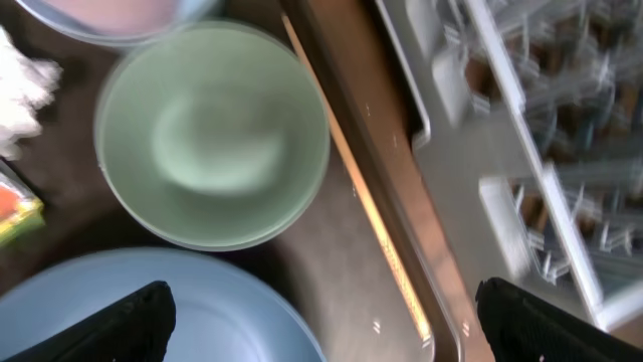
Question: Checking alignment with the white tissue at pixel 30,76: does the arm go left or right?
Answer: From what I can see, left.

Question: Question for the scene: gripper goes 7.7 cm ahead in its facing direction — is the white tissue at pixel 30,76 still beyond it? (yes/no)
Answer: yes

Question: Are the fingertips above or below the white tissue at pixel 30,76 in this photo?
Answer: In the photo, the fingertips are below the white tissue at pixel 30,76.

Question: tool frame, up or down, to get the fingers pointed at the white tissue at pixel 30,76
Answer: You'd move up.

